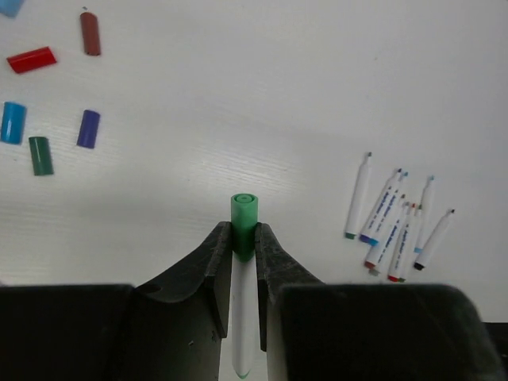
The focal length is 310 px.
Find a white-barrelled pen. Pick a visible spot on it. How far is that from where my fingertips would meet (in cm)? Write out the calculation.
Where the fingertips would meet: at (244, 228), depth ~ 14.9 cm
White-barrelled pen: at (363, 172), depth ~ 39.0 cm
Ahead = object depth - fingertip depth = 39.0 - 14.9 = 24.1 cm
Right of the fingertips ~ 14.1 cm
Down from the fingertips ~ -4.4 cm
Distance = sqrt(ahead**2 + right**2 + down**2) = sqrt(24.1**2 + 14.1**2 + (-4.4)**2) = 28.3 cm
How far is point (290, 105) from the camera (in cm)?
34.1
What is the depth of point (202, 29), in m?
0.294
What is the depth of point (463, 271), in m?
0.494
